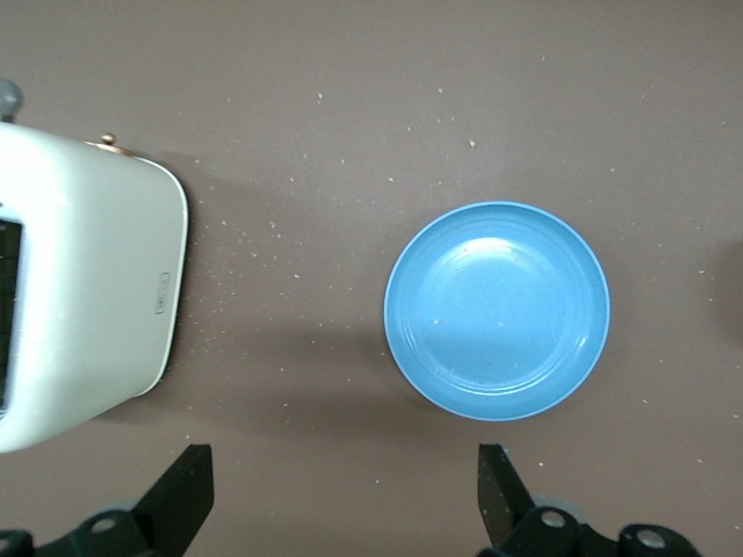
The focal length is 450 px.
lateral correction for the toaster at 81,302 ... left
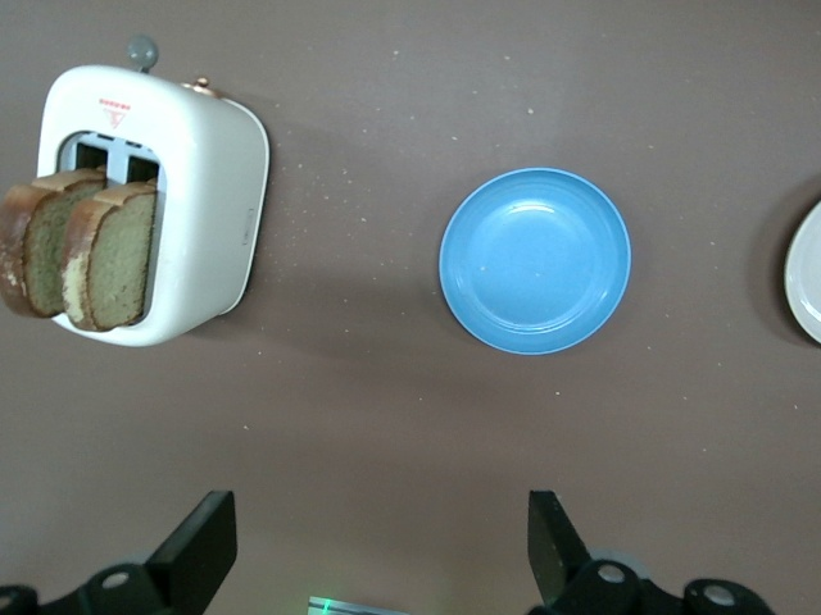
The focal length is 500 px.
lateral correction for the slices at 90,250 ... left
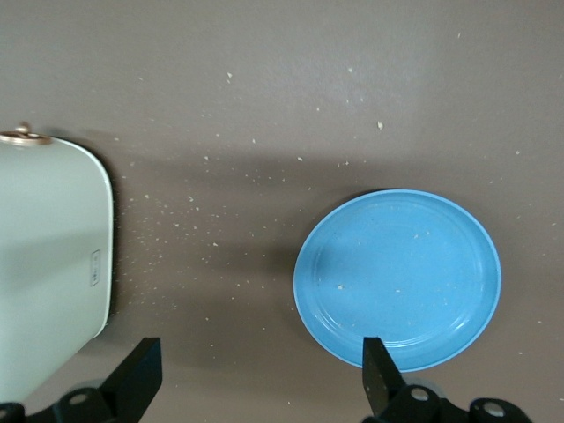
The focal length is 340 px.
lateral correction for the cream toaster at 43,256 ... left
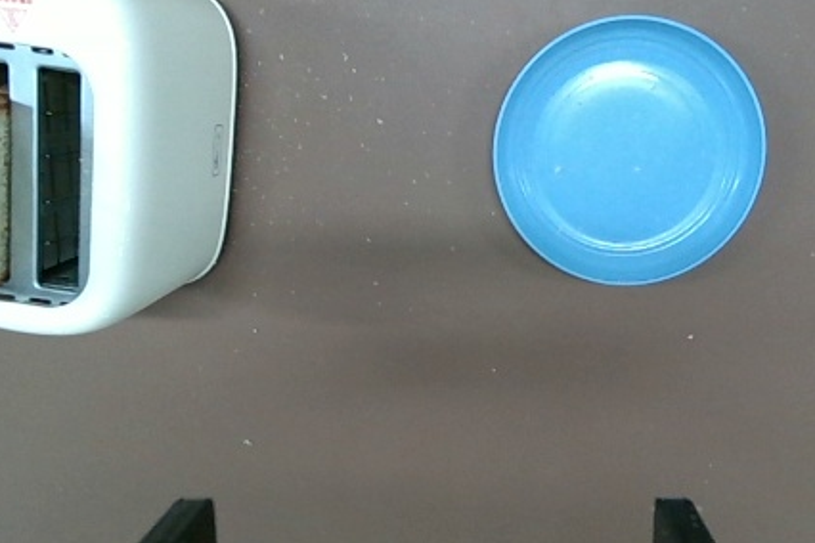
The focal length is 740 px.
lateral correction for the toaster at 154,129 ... left
